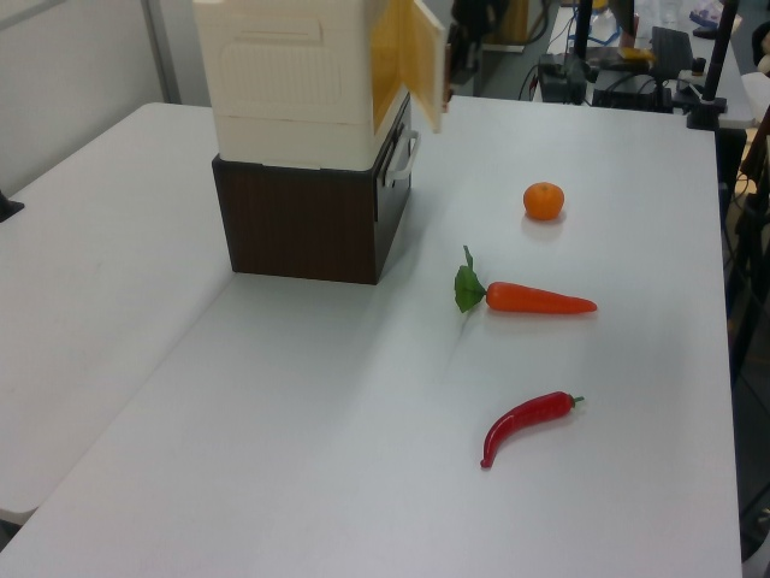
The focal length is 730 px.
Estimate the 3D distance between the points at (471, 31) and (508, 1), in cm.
6.7
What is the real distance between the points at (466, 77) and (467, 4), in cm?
10.3
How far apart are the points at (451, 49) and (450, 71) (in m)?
0.032
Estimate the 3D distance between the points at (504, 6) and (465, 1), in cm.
5.5
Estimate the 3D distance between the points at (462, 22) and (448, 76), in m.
0.094
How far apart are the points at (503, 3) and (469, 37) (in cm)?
6.4
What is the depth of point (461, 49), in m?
1.067
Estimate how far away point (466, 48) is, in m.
1.050
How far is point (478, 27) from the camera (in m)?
1.030
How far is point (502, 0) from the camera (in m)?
1.017
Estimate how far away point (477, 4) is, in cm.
101.0
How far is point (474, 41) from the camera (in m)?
1.045
